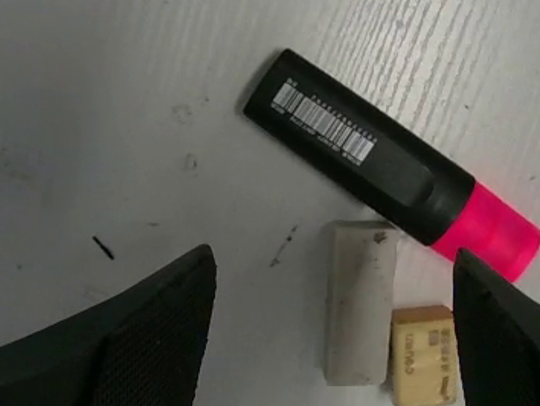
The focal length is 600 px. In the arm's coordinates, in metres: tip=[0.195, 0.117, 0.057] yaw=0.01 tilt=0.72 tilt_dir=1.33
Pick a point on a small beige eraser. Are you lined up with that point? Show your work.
Small beige eraser: pixel (423, 353)
Going straight down, the gripper lands at: (305, 216)
Error right in the picture ≈ 0.038 m
Error up in the picture ≈ -0.046 m
Picture right, in the arm's axes = (cos(yaw), sin(yaw)) = (cos(0.01), sin(0.01)) = (1.000, 0.010)
Picture up, in the arm's axes = (-sin(yaw), cos(yaw)) = (-0.010, 1.000)
Move = error right × picture right + error up × picture up = 0.038 × (1.000, 0.010) + (-0.046) × (-0.010, 1.000) = (0.038, -0.046) m
Target = tip + move = (0.195, 0.117) + (0.038, -0.046) = (0.233, 0.071) m
Distance to move = √(0.038² + (-0.046)²) = 0.060 m
Lined up (within 0.02 m)? 0.060 ≥ 0.02, so no
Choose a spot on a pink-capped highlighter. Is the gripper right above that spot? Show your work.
Pink-capped highlighter: pixel (379, 162)
Going straight down, the gripper lands at: (305, 216)
Error right in the picture ≈ 0.020 m
Error up in the picture ≈ 0.019 m
Picture right, in the arm's axes = (cos(yaw), sin(yaw)) = (cos(0.01), sin(0.01)) = (1.000, 0.010)
Picture up, in the arm's axes = (-sin(yaw), cos(yaw)) = (-0.010, 1.000)
Move = error right × picture right + error up × picture up = 0.020 × (1.000, 0.010) + 0.019 × (-0.010, 1.000) = (0.020, 0.019) m
Target = tip + move = (0.195, 0.117) + (0.020, 0.019) = (0.215, 0.136) m
Distance to move = √(0.020² + 0.019²) = 0.028 m
Lined up (within 0.02 m)? 0.028 ≥ 0.02, so no
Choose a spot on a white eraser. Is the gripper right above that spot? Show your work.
White eraser: pixel (360, 299)
Going straight down, the gripper lands at: (305, 216)
Error right in the picture ≈ 0.017 m
Error up in the picture ≈ -0.027 m
Picture right, in the arm's axes = (cos(yaw), sin(yaw)) = (cos(0.01), sin(0.01)) = (1.000, 0.010)
Picture up, in the arm's axes = (-sin(yaw), cos(yaw)) = (-0.010, 1.000)
Move = error right × picture right + error up × picture up = 0.017 × (1.000, 0.010) + (-0.027) × (-0.010, 1.000) = (0.017, -0.027) m
Target = tip + move = (0.195, 0.117) + (0.017, -0.027) = (0.212, 0.090) m
Distance to move = √(0.017² + (-0.027)²) = 0.032 m
Lined up (within 0.02 m)? 0.032 ≥ 0.02, so no
